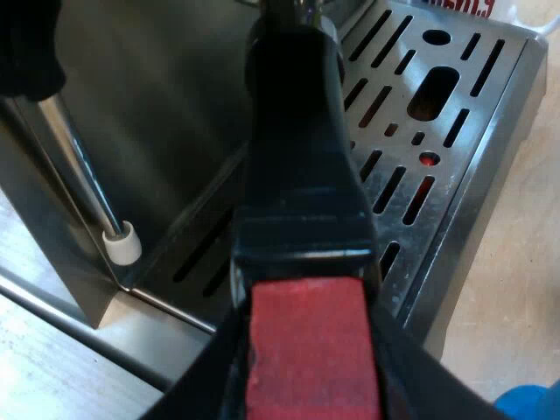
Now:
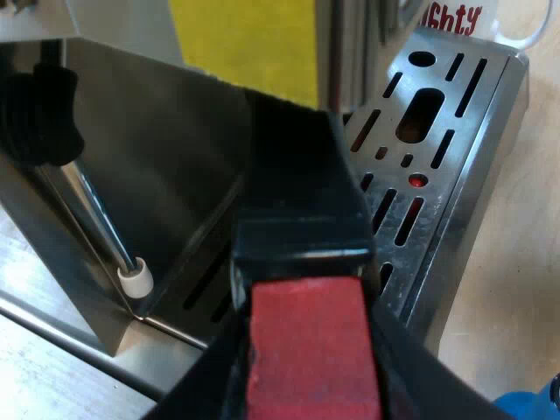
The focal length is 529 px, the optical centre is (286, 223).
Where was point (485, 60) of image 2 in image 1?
[502, 41]
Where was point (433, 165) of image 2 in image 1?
[446, 144]
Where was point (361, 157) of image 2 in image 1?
[370, 134]
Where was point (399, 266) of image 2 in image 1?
[406, 246]
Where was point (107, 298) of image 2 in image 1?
[91, 265]
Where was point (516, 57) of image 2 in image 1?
[535, 39]
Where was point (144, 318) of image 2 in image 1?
[131, 290]
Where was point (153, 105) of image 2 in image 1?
[147, 54]
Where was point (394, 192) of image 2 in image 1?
[403, 169]
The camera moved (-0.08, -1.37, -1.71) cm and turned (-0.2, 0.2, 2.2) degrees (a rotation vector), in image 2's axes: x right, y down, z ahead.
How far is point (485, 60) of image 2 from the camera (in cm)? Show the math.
In image 1: (502, 41)
Lens distortion: small
Corrected for the turn = (502, 41) rotated by (0.2, -0.2, -2.2) degrees = (493, 31)
Disparity in y = 31 - 60 = -29 px
Pixels from centre = 31 - 223 = -192 px
Depth = (focal length * move down - pixels from centre * move ahead) / disparity = (529 * (-1.37) - (-192) * (-1.71)) / (-29) = (-724.73 - 328.32) / (-29) = -1053.05 / (-29) = 36.3 cm
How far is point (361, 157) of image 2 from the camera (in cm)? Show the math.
In image 1: (370, 134)
Lens distortion: small
Corrected for the turn = (370, 134) rotated by (0.2, -0.2, -2.2) degrees = (365, 129)
Disparity in y = 129 - 157 = -28 px
Pixels from centre = 129 - 223 = -94 px
Depth = (focal length * move down - pixels from centre * move ahead) / disparity = (529 * (-1.37) - (-94) * (-1.71)) / (-28) = (-724.73 - 160.74) / (-28) = -885.47 / (-28) = 31.6 cm
